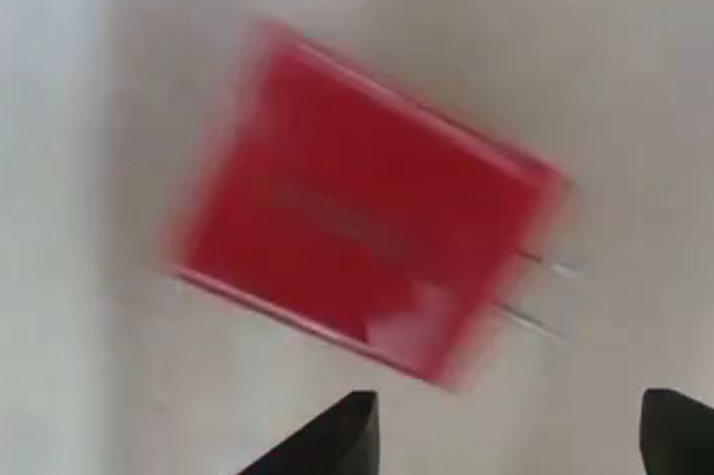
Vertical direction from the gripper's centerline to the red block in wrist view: up
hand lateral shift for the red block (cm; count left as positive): 2.4
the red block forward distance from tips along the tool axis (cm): 2.0
